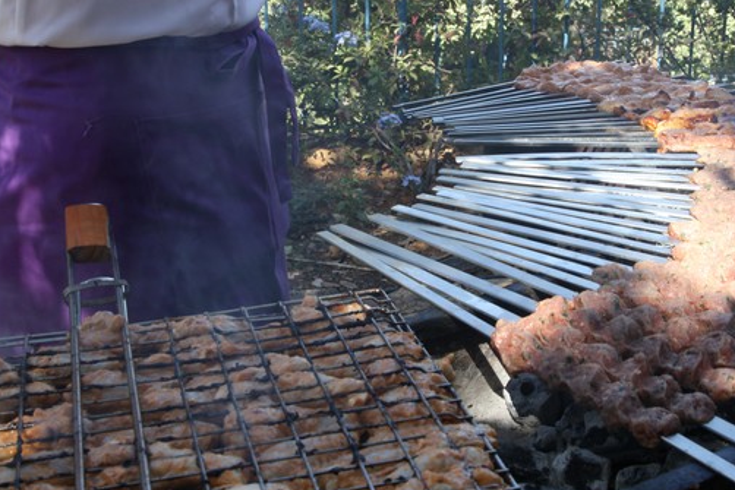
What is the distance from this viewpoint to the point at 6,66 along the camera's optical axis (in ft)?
8.97

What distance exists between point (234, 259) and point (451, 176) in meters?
1.34

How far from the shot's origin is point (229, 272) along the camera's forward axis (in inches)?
118

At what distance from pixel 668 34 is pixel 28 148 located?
7493 millimetres

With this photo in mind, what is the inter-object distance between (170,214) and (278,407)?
1.04m

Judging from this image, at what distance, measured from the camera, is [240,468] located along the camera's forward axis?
69.3 inches

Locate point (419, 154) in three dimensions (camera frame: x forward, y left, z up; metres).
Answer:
(8.06, -0.42, 0.73)

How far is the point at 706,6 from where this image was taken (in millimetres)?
8682

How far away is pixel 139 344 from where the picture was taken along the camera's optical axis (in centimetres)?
224

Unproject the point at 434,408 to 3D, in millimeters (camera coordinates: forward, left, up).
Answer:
(1929, -128, -312)

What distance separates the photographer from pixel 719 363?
2.39 meters

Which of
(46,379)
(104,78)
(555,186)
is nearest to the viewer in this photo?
(46,379)

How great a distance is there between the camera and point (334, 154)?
27.2 ft

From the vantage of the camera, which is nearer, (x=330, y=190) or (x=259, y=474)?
(x=259, y=474)

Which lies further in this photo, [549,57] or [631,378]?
[549,57]

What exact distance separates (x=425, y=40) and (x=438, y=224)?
581 cm

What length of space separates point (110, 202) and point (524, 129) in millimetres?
2372

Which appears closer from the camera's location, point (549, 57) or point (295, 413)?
point (295, 413)

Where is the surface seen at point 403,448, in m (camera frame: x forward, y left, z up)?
(1.78, -0.06, -0.36)

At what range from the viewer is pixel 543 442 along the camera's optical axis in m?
2.50

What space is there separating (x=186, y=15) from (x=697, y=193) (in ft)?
6.22

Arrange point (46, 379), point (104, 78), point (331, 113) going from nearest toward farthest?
point (46, 379)
point (104, 78)
point (331, 113)

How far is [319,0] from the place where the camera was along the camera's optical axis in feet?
34.1
